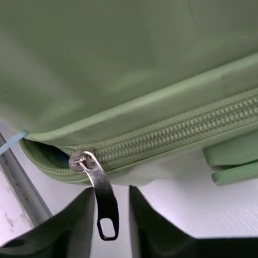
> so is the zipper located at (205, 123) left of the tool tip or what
nope
